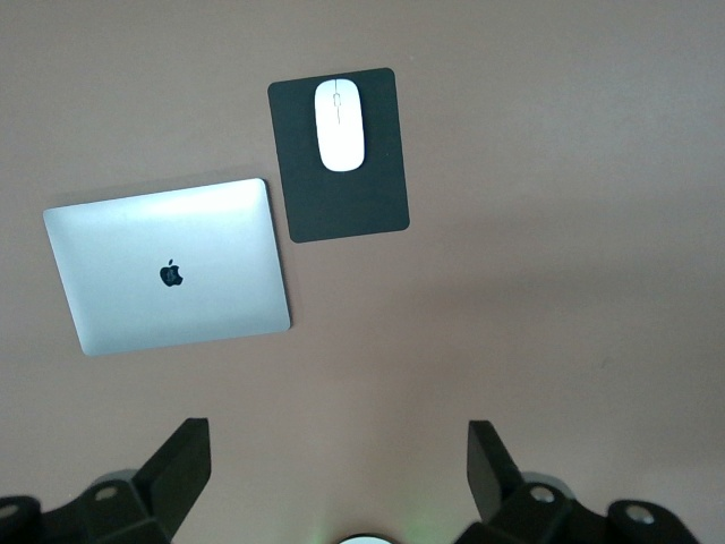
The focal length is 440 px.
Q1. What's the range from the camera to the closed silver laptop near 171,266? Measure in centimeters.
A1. 60.1

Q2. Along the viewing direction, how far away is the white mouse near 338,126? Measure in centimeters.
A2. 55.2

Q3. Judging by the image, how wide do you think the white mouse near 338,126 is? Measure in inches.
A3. 2.3

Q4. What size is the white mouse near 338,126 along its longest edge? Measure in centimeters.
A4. 11.2

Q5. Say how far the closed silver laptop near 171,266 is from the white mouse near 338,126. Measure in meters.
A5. 0.295

